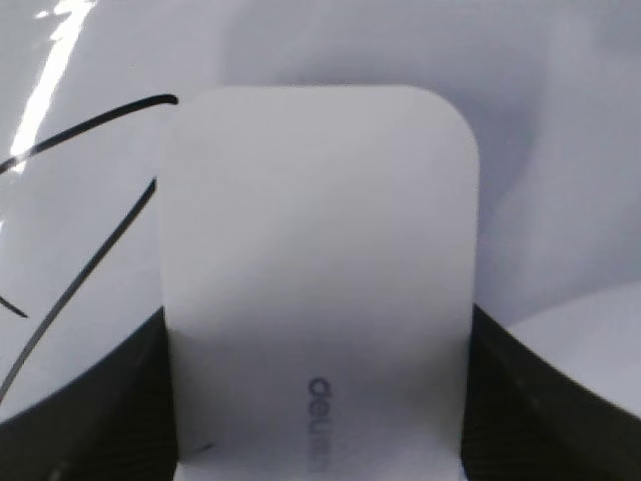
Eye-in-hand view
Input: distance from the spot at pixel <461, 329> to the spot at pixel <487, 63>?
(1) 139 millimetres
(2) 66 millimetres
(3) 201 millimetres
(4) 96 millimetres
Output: (2) 66 millimetres
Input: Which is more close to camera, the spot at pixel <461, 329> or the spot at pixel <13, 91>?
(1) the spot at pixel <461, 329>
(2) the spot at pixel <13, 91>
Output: (1) the spot at pixel <461, 329>
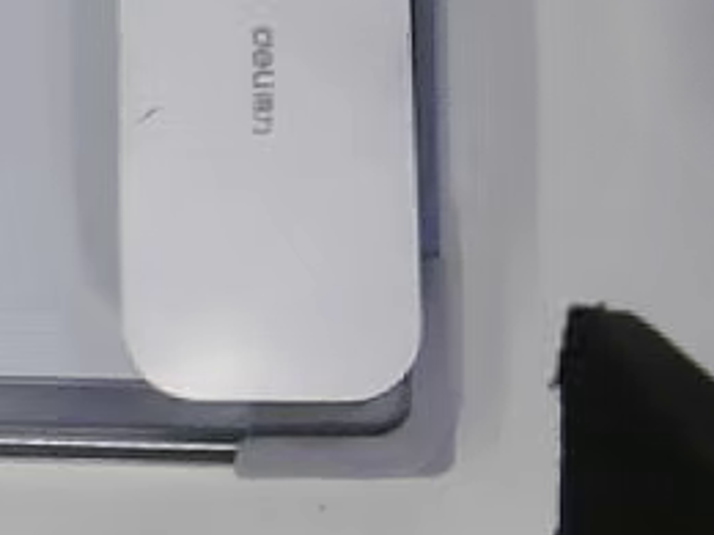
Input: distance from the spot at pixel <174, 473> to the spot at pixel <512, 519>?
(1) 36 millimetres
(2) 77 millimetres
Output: (2) 77 millimetres
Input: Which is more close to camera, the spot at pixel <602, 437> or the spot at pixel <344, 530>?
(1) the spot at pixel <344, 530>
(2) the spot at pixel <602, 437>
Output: (2) the spot at pixel <602, 437>
